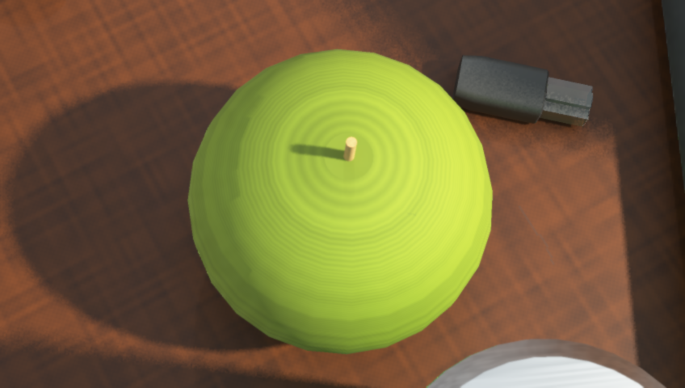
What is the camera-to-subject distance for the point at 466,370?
0.649 feet

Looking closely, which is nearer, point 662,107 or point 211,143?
point 211,143

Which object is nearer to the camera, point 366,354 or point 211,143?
point 211,143

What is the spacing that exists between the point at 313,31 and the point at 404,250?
0.12 meters

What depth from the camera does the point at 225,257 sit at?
0.871 feet

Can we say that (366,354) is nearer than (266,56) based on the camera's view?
Yes

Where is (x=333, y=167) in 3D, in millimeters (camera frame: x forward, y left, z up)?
(254, 2, 6)

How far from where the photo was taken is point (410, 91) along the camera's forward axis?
26.8 cm

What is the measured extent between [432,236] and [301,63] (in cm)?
5.8

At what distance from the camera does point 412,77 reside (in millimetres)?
275

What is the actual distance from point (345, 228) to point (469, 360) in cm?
6.2

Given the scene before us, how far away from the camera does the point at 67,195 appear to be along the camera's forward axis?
32.7 centimetres

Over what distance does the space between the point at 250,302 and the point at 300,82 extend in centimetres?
5.7

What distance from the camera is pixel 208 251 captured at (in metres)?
0.27

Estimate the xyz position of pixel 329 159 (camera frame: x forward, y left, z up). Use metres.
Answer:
(0.254, 0.003, 0.008)

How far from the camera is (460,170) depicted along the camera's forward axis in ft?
0.87

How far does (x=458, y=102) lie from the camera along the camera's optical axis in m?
0.34

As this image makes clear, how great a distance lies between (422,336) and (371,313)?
62 mm

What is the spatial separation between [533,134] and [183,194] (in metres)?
0.11

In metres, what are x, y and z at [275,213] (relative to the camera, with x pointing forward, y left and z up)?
(0.254, 0.016, -0.005)

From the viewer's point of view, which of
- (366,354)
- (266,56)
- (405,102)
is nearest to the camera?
(405,102)

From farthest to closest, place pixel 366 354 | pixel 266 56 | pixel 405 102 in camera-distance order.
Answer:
pixel 266 56 → pixel 366 354 → pixel 405 102

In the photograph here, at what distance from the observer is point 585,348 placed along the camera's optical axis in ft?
0.66
